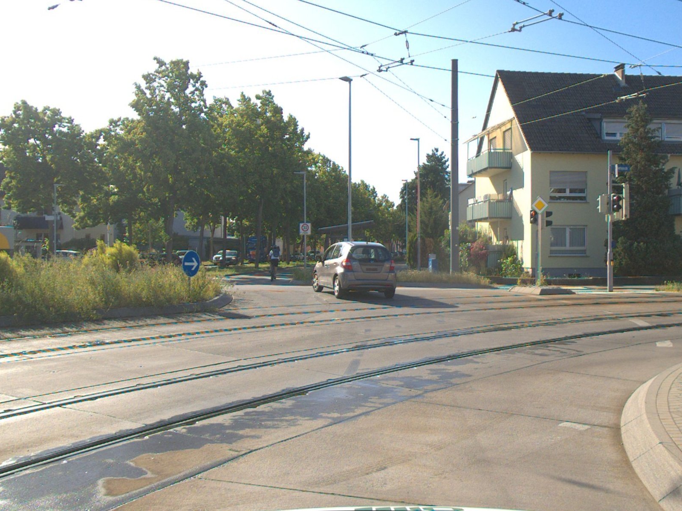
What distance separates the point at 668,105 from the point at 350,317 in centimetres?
3283

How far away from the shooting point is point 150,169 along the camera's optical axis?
145 ft

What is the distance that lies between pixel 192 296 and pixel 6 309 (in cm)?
405

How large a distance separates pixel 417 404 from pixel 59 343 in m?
6.38

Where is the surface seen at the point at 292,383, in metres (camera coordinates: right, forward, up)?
(-0.55, 7.78, -1.37)

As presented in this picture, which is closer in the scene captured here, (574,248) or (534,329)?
(534,329)

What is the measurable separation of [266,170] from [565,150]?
2335 centimetres

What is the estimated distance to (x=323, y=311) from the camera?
16002 mm

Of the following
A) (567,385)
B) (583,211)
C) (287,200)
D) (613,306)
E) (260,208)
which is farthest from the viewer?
(287,200)

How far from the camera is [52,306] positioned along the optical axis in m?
13.6

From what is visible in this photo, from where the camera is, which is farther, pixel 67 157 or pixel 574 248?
pixel 67 157

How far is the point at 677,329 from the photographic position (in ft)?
40.7

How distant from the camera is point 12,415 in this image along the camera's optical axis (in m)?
6.24

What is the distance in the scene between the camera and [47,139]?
48.4m

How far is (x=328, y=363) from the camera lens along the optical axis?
29.4 feet

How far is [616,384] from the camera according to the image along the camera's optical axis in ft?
25.4

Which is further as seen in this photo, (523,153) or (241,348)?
(523,153)

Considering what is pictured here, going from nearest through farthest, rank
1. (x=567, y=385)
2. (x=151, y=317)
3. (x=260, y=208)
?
1. (x=567, y=385)
2. (x=151, y=317)
3. (x=260, y=208)

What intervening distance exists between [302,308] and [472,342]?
20.2 ft

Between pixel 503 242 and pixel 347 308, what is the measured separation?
26.4 metres

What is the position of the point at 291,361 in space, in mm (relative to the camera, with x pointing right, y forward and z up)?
(-669, 9312, -1357)

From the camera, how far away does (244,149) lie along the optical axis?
53.3 metres

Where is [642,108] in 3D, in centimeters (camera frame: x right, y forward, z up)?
(1472, 3287, 681)
